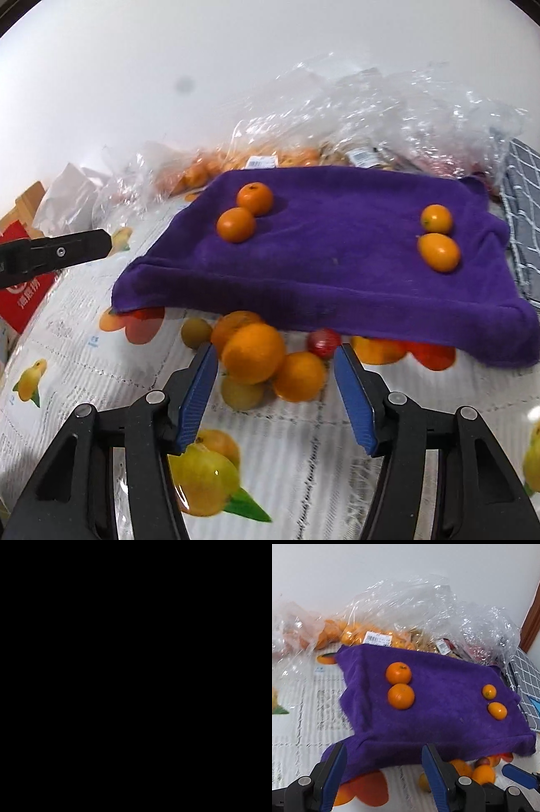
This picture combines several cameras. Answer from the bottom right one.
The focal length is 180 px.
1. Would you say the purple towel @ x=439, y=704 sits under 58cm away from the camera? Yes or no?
yes
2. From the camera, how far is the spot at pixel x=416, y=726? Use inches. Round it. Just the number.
10
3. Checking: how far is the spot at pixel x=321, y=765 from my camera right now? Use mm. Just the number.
77
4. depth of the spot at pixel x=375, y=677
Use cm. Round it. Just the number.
29
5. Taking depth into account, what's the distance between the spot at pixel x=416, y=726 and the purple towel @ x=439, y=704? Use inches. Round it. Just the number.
3
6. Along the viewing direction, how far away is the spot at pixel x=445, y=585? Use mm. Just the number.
449
